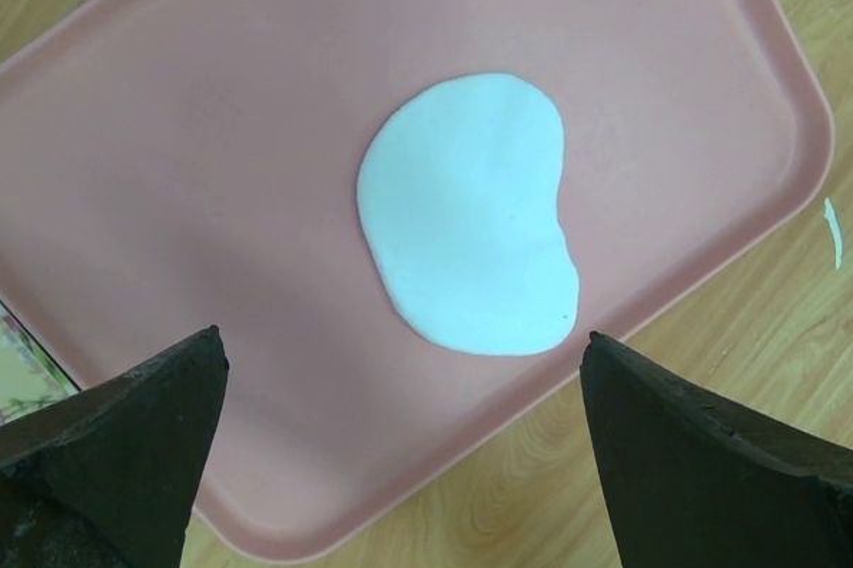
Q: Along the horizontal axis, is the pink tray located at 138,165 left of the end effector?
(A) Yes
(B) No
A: (A)
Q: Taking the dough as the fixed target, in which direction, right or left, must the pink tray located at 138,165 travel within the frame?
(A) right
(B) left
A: (A)
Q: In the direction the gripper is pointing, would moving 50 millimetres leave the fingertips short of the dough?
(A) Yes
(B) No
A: (A)
